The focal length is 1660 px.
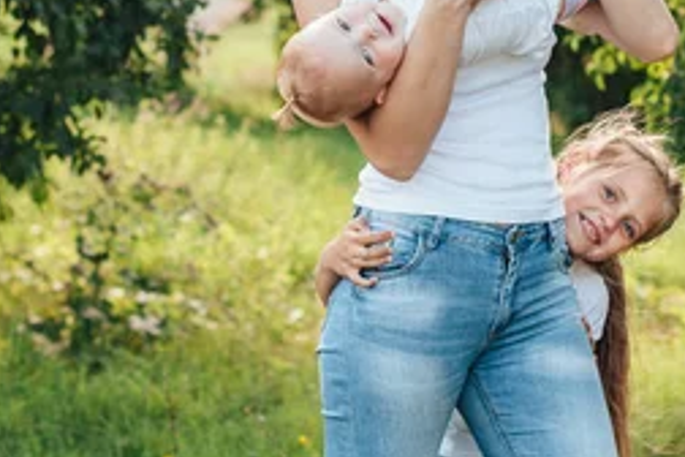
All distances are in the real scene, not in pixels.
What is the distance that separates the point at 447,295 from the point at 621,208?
1.64 feet

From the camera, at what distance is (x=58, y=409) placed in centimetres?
522

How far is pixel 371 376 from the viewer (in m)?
2.41

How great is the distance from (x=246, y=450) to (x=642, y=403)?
124cm

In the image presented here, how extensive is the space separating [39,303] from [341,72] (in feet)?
14.3

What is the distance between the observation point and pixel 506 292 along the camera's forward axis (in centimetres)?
243

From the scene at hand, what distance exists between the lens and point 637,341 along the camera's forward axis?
620cm

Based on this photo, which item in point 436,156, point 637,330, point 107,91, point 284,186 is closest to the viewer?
point 436,156

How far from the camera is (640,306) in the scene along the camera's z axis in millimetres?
6861

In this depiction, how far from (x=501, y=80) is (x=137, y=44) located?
3.04 meters

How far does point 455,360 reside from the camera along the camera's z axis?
2.43 metres

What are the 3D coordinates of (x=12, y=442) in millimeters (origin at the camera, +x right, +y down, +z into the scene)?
(-970, 625, 4934)

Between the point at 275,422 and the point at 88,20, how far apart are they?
1.38 meters

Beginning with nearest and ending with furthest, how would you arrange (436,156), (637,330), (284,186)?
(436,156) < (637,330) < (284,186)

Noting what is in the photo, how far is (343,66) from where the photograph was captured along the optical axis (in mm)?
2301

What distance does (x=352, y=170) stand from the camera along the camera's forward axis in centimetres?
1029

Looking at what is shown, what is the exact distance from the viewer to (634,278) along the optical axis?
737cm

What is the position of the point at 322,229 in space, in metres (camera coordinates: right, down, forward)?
(-0.10, 0.01, 8.12)

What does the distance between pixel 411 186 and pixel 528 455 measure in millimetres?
438

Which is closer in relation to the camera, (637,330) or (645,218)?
(645,218)

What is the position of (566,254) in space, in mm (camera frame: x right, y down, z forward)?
(342, 39, 2548)
